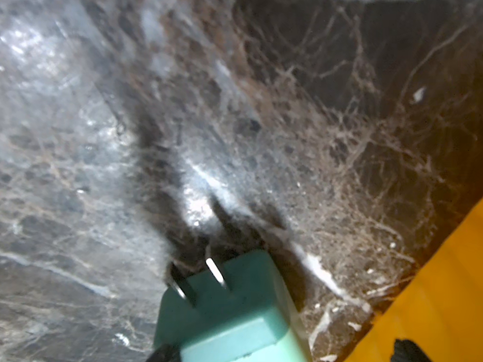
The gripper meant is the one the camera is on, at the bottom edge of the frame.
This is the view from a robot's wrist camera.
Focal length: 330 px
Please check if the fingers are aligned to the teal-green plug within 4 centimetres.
yes
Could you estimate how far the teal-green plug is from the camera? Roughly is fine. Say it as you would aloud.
ten centimetres
